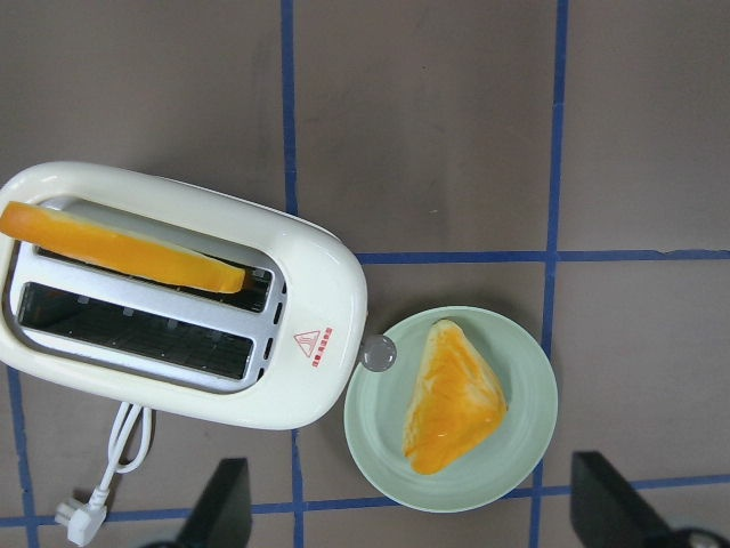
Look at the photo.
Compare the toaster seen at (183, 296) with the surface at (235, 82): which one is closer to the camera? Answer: Closer: the toaster seen at (183, 296)
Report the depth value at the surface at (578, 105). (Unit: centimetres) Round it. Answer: The surface at (578, 105) sits about 47 cm away.
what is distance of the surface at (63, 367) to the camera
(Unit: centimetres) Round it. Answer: Somewhere near 30 cm.
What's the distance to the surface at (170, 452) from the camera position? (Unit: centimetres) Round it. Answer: About 49 cm from the camera.
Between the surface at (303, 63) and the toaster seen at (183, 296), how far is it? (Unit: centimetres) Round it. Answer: Looks like 24 cm.
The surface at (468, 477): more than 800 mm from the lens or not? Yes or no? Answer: No
